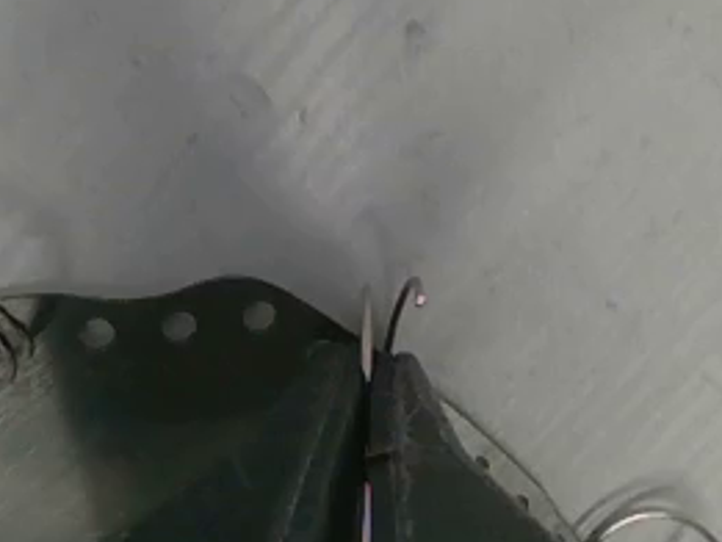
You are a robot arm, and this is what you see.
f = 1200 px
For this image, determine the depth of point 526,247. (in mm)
Point 526,247 sits about 156 mm away.

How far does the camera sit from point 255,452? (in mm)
Roughly 107 mm.

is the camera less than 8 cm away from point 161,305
no

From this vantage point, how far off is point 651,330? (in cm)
Approximately 16.6 cm.

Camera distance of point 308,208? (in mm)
That's 147 mm.

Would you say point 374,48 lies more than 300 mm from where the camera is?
no

